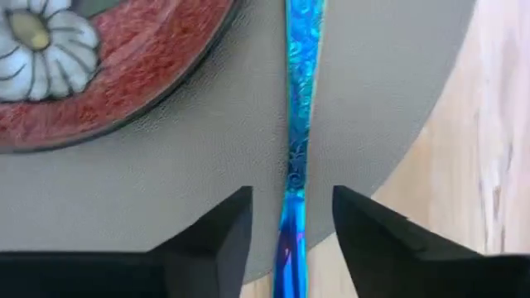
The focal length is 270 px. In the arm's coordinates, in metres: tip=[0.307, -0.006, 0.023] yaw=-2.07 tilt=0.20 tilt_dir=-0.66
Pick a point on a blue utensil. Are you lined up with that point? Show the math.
Blue utensil: pixel (296, 157)
Spot straight below the gripper: (285, 177)
Offset right in the image ≈ 0.005 m
Offset up in the image ≈ 0.011 m
Image right, in the arm's axes = (cos(yaw), sin(yaw)) = (cos(-2.07), sin(-2.07)) = (-0.479, -0.878)
Image up, in the arm's axes = (-sin(yaw), cos(yaw)) = (0.878, -0.479)
Move = offset right * image right + offset up * image up = 0.005 * (-0.479, -0.878) + 0.011 * (0.878, -0.479) = (0.007, -0.010) m
New position = tip + move = (0.307, -0.006) + (0.007, -0.010) = (0.314, -0.016) m
Distance to move = sqrt(0.007^2 + (-0.010)^2) = 0.012 m
Lined up (within 0.02 m)? 0.012 < 0.02, so yes
